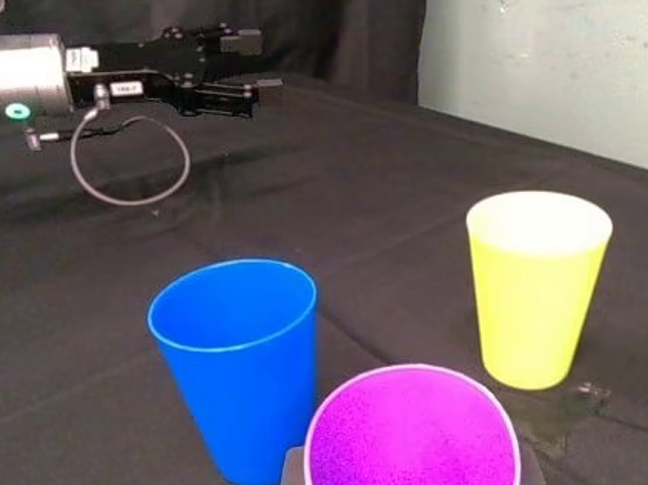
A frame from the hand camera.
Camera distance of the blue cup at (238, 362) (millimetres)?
Roughly 207 millimetres.
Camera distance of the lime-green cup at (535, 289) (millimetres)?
Roughly 257 millimetres.
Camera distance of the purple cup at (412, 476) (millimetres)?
Roughly 194 millimetres.
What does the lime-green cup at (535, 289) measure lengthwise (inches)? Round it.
Around 4 inches long.
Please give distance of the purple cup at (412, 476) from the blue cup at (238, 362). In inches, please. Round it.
Somewhere around 3 inches.
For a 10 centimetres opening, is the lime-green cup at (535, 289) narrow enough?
yes
